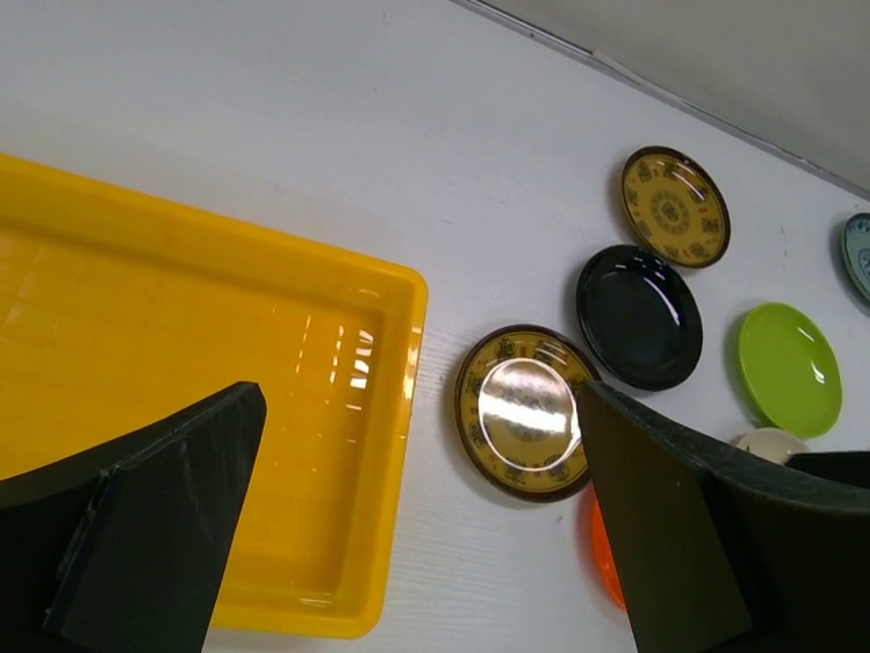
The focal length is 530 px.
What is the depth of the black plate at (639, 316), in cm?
51.3
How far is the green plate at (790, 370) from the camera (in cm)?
56.0
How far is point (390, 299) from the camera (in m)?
0.414
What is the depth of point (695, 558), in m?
0.081
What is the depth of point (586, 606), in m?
0.429
